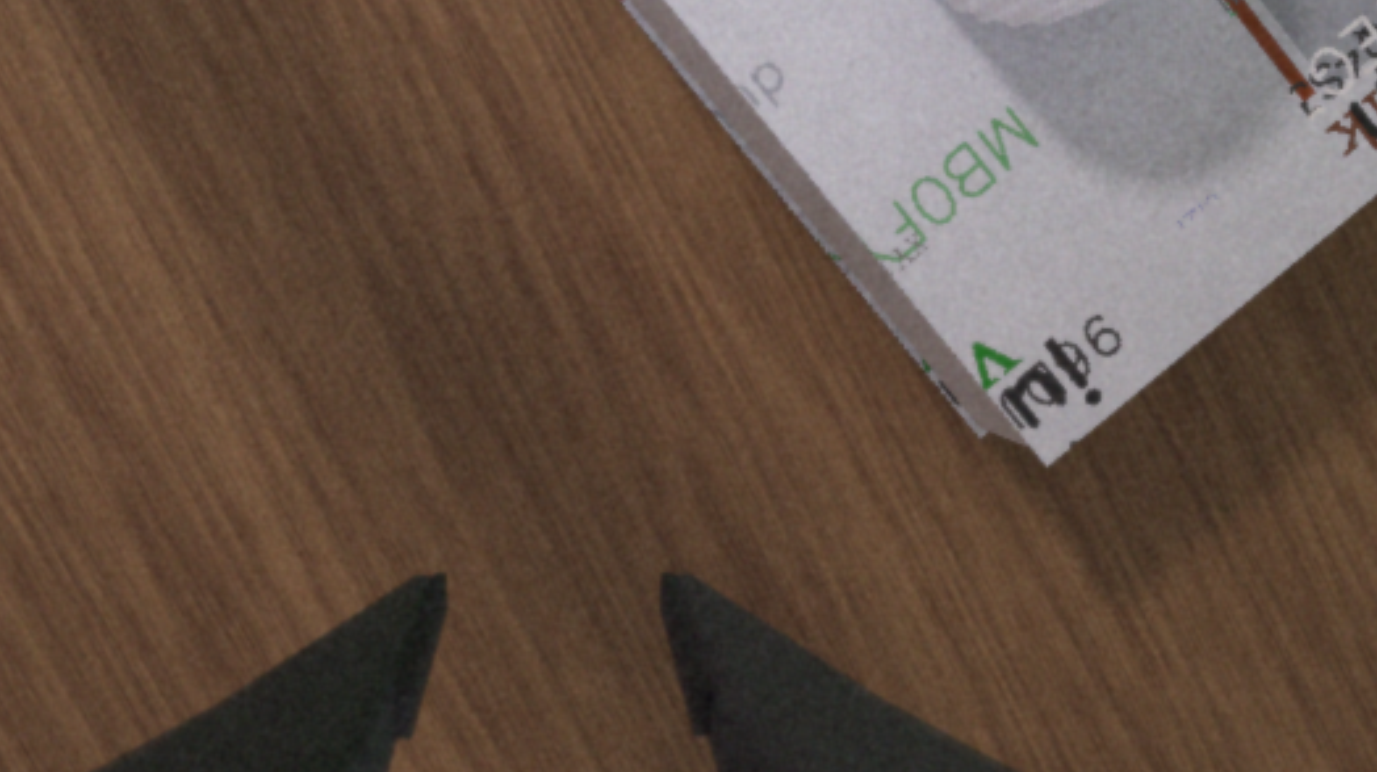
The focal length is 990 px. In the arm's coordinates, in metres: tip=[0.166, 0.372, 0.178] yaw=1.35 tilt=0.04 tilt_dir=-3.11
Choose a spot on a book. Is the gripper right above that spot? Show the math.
Book: at (942, 116)
Going straight down, the gripper lands at: (559, 454)
Gap right in the image: about 0.075 m
Gap up in the image: about 0.075 m
Image right, in the arm's axes = (cos(yaw), sin(yaw)) = (cos(1.35), sin(1.35)) = (0.219, 0.976)
Image up, in the arm's axes = (-sin(yaw), cos(yaw)) = (-0.976, 0.219)
Move = gap right * image right + gap up * image up = 0.075 * (0.219, 0.976) + 0.075 * (-0.976, 0.219) = (-0.057, 0.090) m
Goal = tip + move = (0.166, 0.372) + (-0.057, 0.090) = (0.109, 0.462) m
Distance to move = sqrt((-0.057)^2 + 0.090^2) = 0.107 m
Lined up (within 0.02 m)? 0.107 >= 0.02, so no
